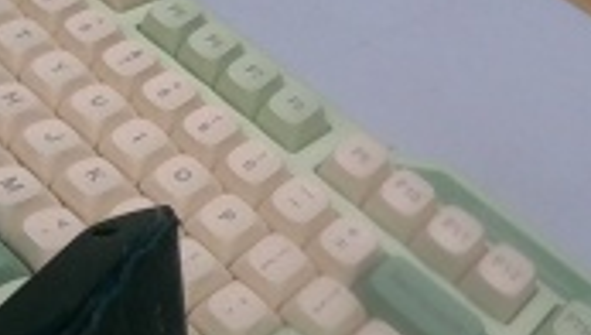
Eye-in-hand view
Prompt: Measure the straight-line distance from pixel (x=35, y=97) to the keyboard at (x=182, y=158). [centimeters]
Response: About 4.8 centimeters.

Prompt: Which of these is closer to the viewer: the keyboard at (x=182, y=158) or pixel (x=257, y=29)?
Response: The keyboard at (x=182, y=158).

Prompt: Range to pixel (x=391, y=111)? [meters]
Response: About 0.318 meters.

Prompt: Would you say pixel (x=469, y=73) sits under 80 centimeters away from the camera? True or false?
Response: True.

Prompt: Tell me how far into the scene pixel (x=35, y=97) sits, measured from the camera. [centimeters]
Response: About 23.3 centimeters.

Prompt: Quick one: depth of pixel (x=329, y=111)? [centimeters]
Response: About 25.5 centimeters.

